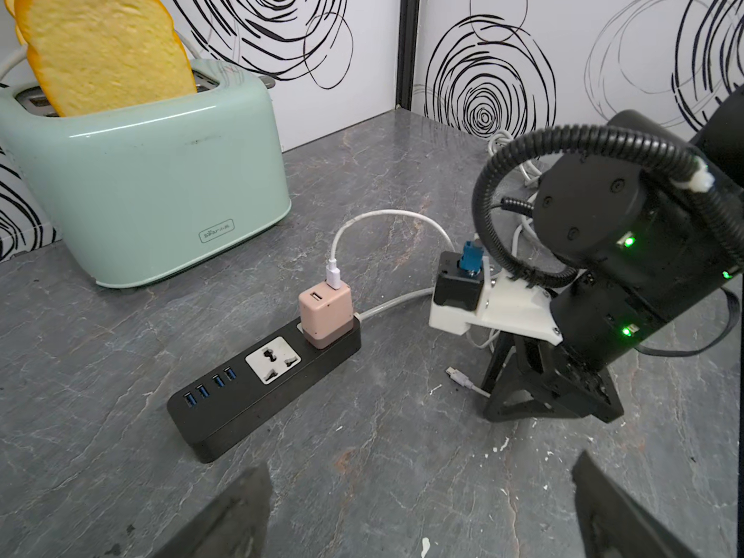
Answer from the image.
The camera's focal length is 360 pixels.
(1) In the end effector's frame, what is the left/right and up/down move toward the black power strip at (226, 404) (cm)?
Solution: Move the gripper 14.7 cm left and 11.3 cm down.
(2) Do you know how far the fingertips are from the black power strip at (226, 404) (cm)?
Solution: It measures 23.2 cm.
